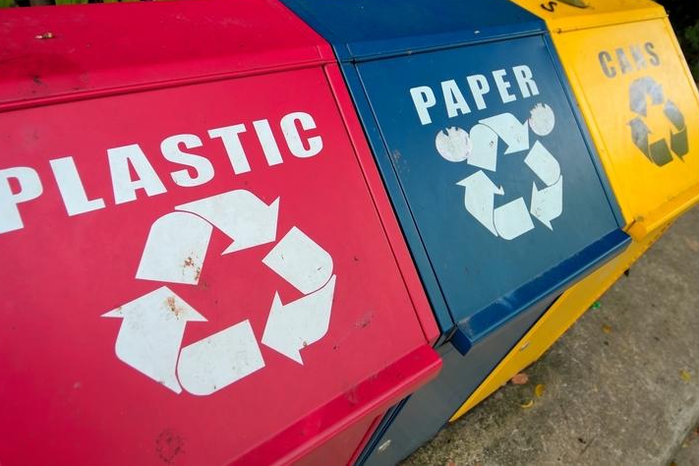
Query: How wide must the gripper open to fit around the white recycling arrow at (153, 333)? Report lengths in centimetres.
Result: About 9.7 centimetres.
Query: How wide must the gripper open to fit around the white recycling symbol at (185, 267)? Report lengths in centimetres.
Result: About 26.2 centimetres.
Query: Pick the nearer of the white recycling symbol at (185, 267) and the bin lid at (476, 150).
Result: The white recycling symbol.
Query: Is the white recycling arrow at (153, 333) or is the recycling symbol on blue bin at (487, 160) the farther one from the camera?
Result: The recycling symbol on blue bin.
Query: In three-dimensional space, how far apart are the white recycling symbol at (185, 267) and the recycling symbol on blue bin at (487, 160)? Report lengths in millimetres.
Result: About 520 millimetres.
